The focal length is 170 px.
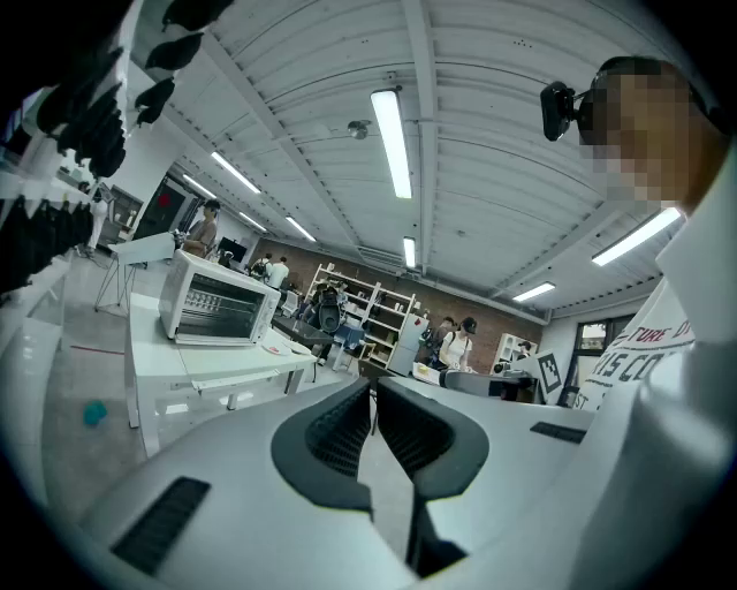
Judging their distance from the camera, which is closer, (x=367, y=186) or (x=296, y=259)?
(x=367, y=186)

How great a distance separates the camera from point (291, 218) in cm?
397.9

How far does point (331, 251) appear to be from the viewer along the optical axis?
5179 millimetres

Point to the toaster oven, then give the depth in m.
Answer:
(219, 303), 0.535 m

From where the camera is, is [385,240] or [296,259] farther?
[296,259]

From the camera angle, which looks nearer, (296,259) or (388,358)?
(388,358)

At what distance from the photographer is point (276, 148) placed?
2100 mm

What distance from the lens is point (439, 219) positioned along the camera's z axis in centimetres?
258.0

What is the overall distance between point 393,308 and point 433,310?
1.096 meters

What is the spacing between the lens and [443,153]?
147.1 centimetres

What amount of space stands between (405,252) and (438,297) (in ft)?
6.078

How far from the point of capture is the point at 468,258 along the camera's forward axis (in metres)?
3.328

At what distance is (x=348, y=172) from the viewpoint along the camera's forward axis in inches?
90.94

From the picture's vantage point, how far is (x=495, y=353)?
3.948 metres

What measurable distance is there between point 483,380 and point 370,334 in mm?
4389

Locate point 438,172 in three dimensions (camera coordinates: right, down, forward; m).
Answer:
(0.811, -1.434, 1.748)

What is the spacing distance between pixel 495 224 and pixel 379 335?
11.503 ft

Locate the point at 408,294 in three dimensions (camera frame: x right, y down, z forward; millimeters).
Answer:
(1061, 40, 4734)
